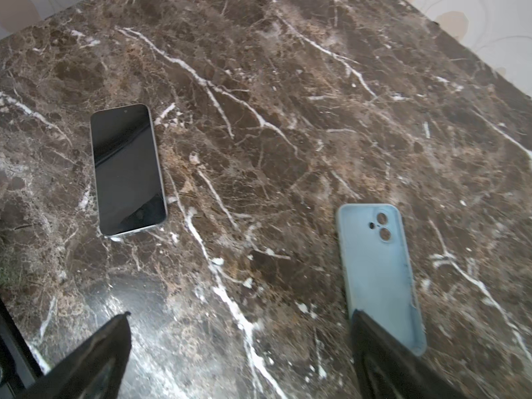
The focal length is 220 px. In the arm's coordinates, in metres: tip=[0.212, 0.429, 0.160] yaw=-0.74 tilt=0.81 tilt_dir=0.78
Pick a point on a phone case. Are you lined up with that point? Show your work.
Phone case: at (374, 252)
Where the gripper would land if it went straight down: (228, 299)
Gap right in the picture: about 0.167 m
Gap up in the picture: about 0.046 m
Picture right, in the arm's axes = (cos(yaw), sin(yaw)) = (cos(-0.74), sin(-0.74)) = (0.738, -0.674)
Picture up, in the arm's axes = (-sin(yaw), cos(yaw)) = (0.674, 0.738)
Move = gap right * picture right + gap up * picture up = 0.167 * (0.738, -0.674) + 0.046 * (0.674, 0.738) = (0.154, -0.079) m
New position = tip + move = (0.212, 0.429) + (0.154, -0.079) = (0.366, 0.350) m
Length of the move = sqrt(0.154^2 + (-0.079)^2) = 0.173 m
Lined up (within 0.02 m)? 0.173 >= 0.02, so no
